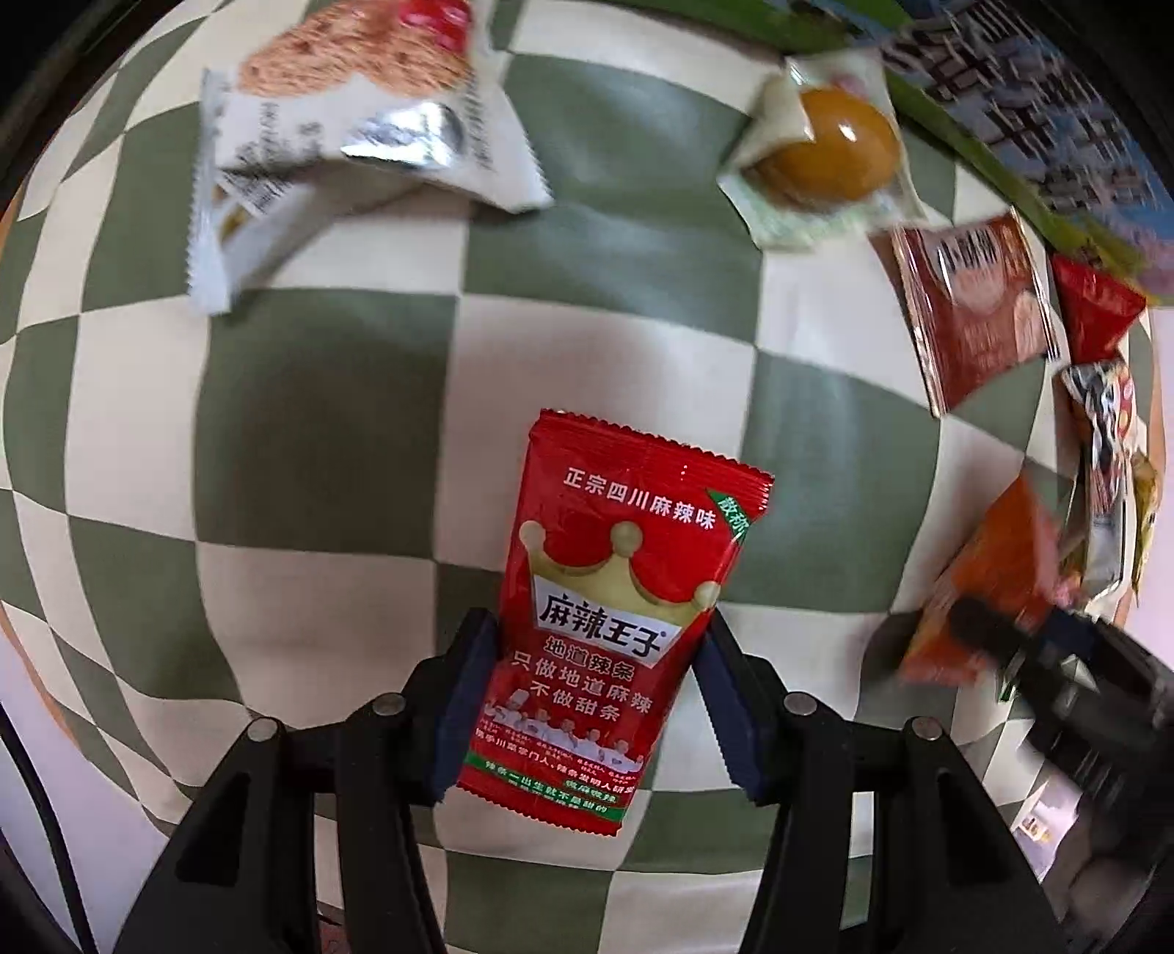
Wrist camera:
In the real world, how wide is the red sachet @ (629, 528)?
That'd be about 45 mm.
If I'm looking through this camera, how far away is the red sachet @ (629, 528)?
Close to 93 mm.
